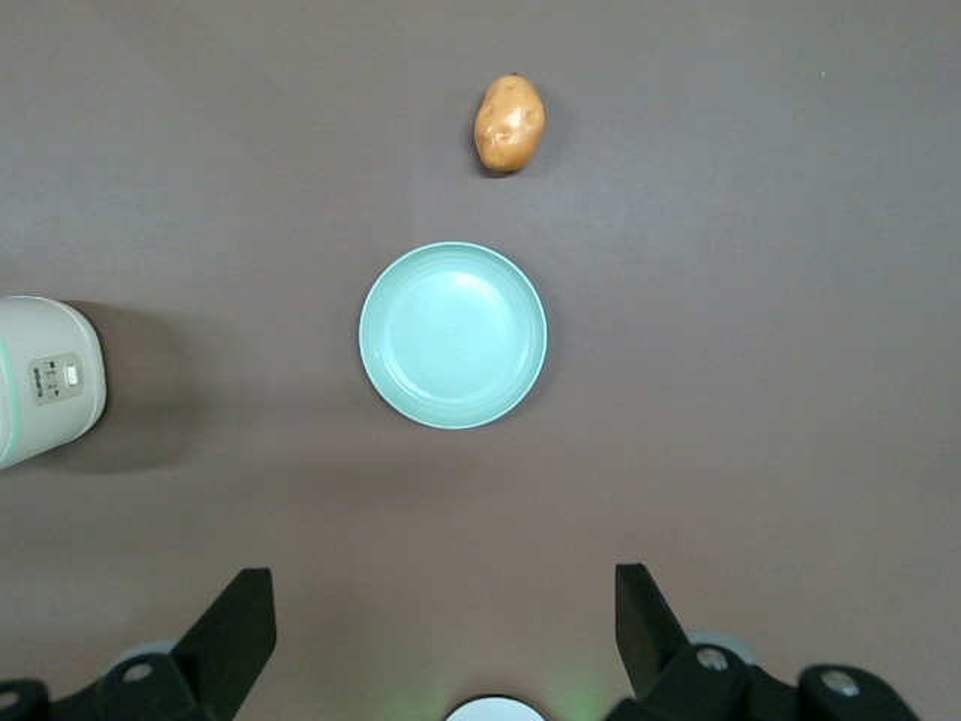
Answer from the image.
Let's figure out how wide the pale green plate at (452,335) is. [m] Roughly 0.198 m
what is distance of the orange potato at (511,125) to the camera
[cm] Roughly 55.3 cm
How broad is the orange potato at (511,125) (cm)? Roughly 6.6 cm
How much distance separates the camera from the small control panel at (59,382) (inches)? Roughly 21.6 in
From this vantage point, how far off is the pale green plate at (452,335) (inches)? Roughly 24.6 in
